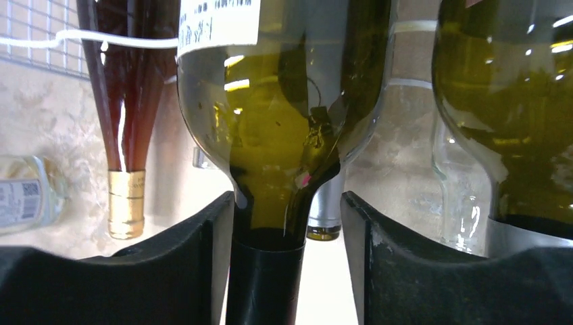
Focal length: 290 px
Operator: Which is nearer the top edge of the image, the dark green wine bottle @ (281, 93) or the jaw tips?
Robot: the dark green wine bottle @ (281, 93)
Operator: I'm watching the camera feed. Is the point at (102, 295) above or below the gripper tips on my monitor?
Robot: below
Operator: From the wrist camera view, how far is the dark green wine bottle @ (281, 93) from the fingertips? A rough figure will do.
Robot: 7 centimeters
